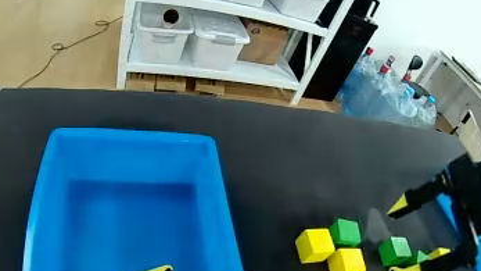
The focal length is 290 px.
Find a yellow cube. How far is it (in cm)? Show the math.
Position in the image: (313, 242)
Edges: (297, 248), (332, 243)
Size in pixels = sqrt((332 - 297)^2 + (248 - 243)^2) = 35 px
Actual size: about 3.9 cm
Distance from the camera = focal length * actual size / size in pixels = 290 * 3.9 / 35 = 32.3 cm
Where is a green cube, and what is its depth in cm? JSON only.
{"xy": [344, 231], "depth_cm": 34.2}
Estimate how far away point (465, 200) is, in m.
0.278
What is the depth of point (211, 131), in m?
0.403
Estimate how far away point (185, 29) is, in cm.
125.7
